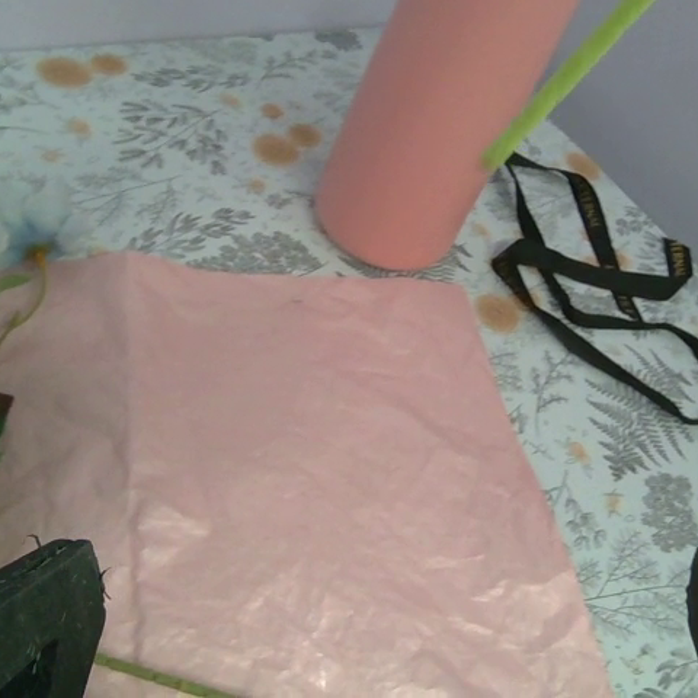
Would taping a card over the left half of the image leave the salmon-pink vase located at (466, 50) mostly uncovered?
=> yes
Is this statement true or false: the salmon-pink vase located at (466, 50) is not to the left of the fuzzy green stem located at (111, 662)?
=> true
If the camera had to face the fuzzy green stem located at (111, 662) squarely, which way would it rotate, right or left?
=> left
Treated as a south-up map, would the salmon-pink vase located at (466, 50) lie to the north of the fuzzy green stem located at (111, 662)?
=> no
